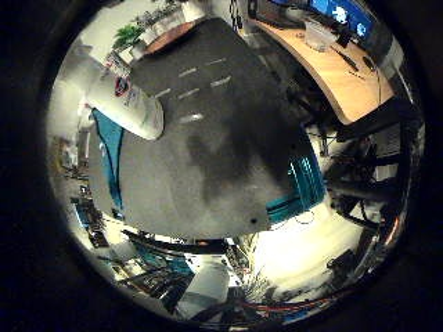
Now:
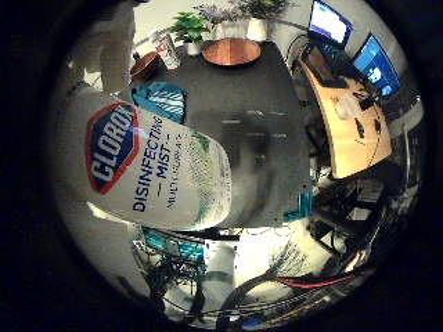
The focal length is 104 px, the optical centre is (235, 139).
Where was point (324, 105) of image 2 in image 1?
[289, 42]
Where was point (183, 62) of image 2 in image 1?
[133, 68]
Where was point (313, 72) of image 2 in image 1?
[268, 23]
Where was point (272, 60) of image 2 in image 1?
[213, 27]
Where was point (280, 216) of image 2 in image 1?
[261, 214]
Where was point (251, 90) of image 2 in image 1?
[185, 56]
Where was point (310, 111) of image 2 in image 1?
[285, 66]
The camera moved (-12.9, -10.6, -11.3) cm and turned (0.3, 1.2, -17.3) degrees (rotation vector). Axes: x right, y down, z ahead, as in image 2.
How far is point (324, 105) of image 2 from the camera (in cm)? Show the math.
Same point in image 1: (289, 42)
Lens distortion: too large to triangulate
Estimated depth ≈ 35.2 cm
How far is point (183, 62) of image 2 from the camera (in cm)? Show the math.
Same point in image 1: (133, 68)
Lens distortion: too large to triangulate
Estimated depth ≈ 41.0 cm
